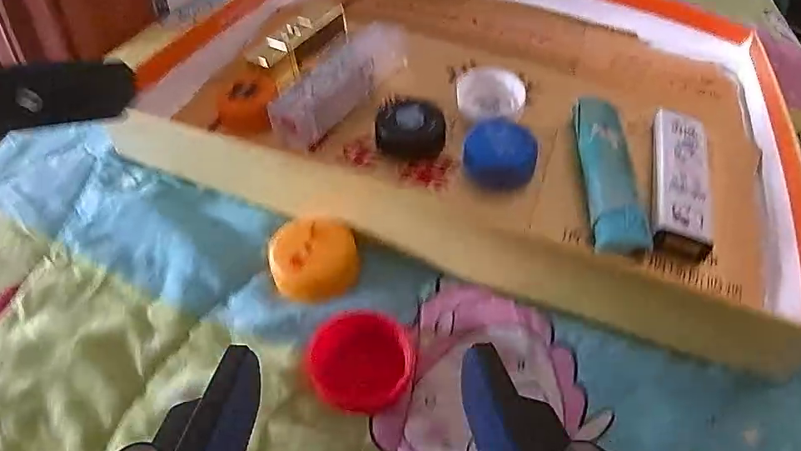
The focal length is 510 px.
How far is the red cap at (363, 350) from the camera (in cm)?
14.8
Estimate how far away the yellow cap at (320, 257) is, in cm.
16.8
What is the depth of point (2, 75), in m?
0.102
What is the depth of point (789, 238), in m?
0.150
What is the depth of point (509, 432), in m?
0.085
